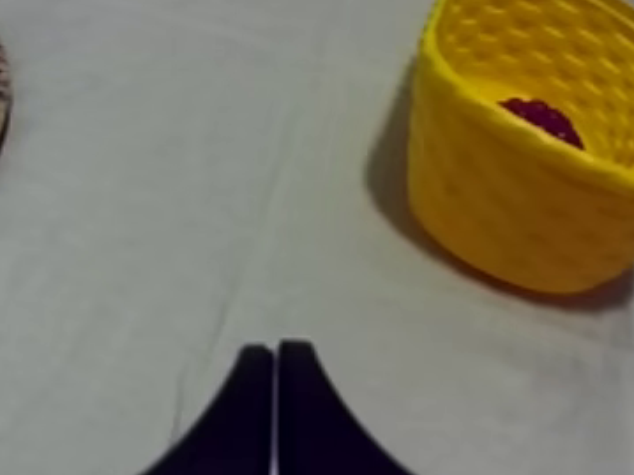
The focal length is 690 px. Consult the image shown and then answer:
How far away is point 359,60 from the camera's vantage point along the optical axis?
0.466m

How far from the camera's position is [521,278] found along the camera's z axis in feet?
1.153

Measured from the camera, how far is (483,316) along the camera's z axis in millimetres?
346

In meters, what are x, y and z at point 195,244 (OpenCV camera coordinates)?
(-0.059, 0.004, 0.328)

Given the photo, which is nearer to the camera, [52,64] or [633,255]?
[633,255]

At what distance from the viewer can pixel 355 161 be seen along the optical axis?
0.397m

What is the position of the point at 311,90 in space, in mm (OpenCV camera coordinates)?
(-3, -93, 431)

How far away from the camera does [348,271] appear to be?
0.343 metres

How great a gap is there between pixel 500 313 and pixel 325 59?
21.4 centimetres

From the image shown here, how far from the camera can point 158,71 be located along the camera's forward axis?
0.404 m

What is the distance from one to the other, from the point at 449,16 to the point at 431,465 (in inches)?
11.06

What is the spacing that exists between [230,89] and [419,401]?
0.722 ft

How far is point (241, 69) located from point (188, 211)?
12.8cm

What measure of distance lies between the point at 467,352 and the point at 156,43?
0.890 feet

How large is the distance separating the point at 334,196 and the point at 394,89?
0.400ft

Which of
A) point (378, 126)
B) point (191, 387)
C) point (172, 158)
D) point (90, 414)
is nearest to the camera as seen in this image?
point (90, 414)

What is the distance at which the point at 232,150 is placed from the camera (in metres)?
0.376

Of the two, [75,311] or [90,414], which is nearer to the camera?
[90,414]

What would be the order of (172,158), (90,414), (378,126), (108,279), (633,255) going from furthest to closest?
(378,126) → (172,158) → (633,255) → (108,279) → (90,414)

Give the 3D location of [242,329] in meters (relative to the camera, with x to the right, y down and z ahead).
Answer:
(-0.033, 0.041, 0.304)

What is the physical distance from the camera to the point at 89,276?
0.299 meters

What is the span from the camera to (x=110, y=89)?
0.384 metres
